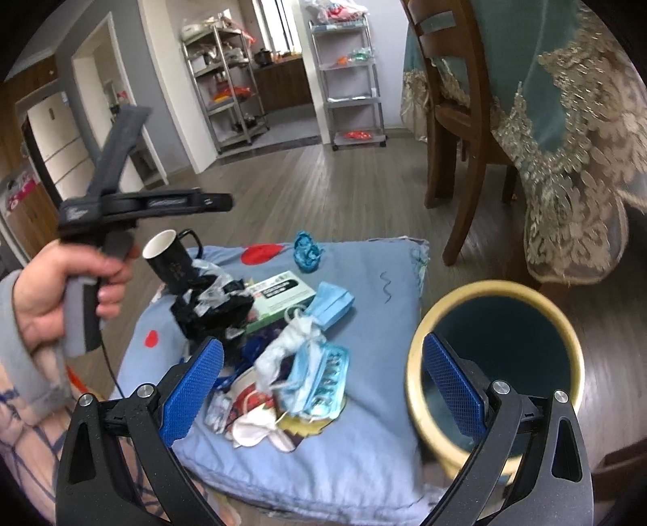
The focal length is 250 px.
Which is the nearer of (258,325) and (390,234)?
(258,325)

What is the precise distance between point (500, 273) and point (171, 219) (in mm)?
1681

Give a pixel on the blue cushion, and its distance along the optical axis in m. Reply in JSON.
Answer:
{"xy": [380, 307], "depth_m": 0.346}

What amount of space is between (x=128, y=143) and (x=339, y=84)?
157.4cm

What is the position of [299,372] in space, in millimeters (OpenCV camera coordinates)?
(-27, 114, 254)

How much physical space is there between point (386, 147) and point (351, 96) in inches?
15.96

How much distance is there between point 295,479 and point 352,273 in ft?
1.025

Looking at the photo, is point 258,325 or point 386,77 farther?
point 386,77

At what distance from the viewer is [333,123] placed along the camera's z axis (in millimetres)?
1463

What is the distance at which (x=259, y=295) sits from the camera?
1.160 feet

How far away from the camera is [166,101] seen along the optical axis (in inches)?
53.10

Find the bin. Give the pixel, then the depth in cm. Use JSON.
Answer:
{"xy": [497, 364], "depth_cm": 34.3}

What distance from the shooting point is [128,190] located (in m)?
2.072

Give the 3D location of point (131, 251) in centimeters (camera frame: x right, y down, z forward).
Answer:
(-17.5, -1.5, 17.5)

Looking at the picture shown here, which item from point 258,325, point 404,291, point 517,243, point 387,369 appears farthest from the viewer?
point 517,243

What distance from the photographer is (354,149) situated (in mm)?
1429

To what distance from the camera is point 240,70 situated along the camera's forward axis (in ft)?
7.182

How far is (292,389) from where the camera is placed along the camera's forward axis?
24.8 centimetres

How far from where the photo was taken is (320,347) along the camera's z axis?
0.269 meters
